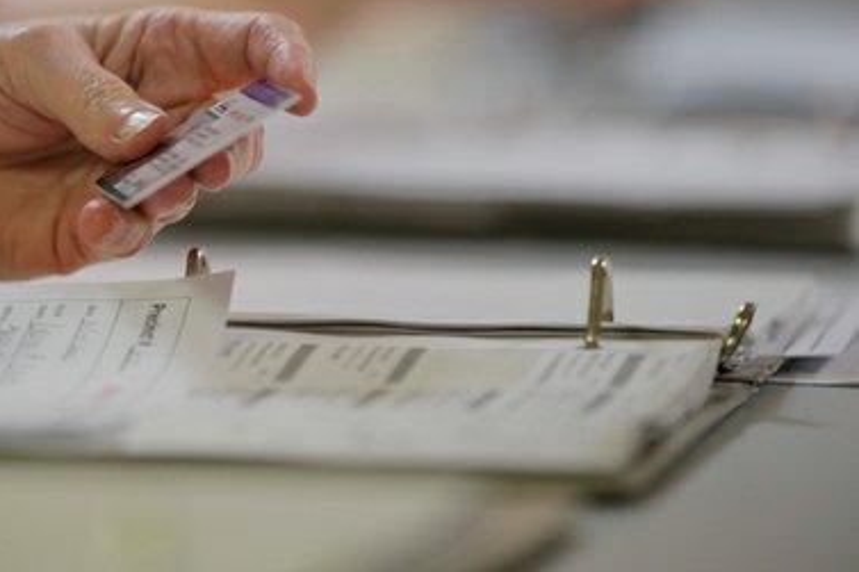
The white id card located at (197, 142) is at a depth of 859 millimetres.
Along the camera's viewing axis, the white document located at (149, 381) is 837 millimetres out.
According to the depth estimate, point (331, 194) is 1299 millimetres from the camera.
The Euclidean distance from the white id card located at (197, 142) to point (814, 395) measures 186 millimetres.
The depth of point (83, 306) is 894 millimetres.
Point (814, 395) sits 887 millimetres from the camera.
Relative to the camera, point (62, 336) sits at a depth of 873 millimetres.
